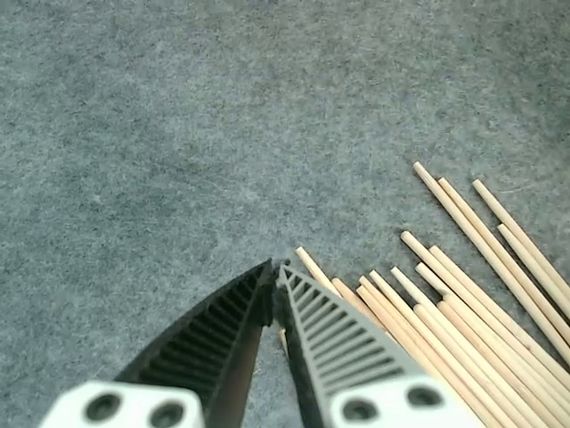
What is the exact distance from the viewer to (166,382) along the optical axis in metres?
0.08

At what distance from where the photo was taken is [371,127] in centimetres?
24.8

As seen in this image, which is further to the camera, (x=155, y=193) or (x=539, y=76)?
(x=539, y=76)

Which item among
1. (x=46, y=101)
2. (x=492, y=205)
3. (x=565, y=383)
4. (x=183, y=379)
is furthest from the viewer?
(x=46, y=101)

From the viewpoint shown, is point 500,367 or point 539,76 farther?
point 539,76

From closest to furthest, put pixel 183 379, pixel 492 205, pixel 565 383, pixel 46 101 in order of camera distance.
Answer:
pixel 183 379 → pixel 565 383 → pixel 492 205 → pixel 46 101

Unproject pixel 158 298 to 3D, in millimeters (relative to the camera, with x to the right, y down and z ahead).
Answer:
(-67, 45, 216)

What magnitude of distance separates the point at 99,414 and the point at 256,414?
0.14 meters

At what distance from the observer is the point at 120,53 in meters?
0.27

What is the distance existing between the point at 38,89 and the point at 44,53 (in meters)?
0.03

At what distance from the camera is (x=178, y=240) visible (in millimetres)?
226

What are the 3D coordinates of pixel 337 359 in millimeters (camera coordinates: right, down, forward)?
(11, 32, 88)

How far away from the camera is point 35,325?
0.21 metres

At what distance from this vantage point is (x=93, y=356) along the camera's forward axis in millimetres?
206

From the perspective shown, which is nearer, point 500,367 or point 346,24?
point 500,367

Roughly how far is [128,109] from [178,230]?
0.287 ft

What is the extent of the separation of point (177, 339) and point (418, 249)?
161 mm

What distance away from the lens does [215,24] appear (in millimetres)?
274

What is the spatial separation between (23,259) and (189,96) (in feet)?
0.44

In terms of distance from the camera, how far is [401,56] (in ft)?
0.87

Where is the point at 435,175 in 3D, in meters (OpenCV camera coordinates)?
(0.089, -0.023, 0.238)

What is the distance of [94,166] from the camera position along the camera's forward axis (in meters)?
0.24

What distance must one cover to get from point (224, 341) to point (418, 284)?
149mm
